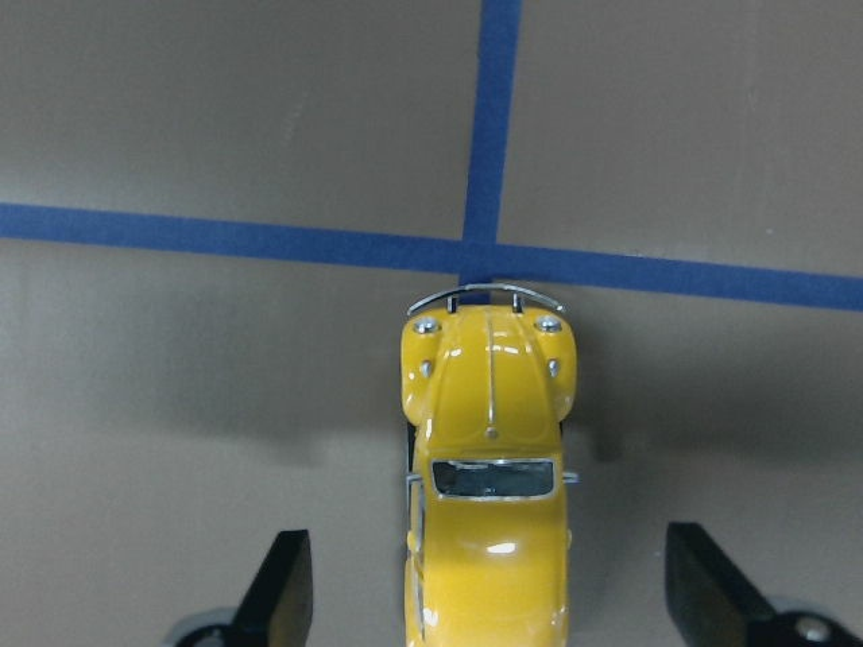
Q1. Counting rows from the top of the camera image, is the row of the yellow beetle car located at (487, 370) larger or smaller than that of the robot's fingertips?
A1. Smaller.

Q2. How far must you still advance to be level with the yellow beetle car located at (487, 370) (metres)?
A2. 0.007 m.

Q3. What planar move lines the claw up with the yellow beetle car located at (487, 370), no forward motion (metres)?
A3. 0.001 m to the right / 0.046 m up.

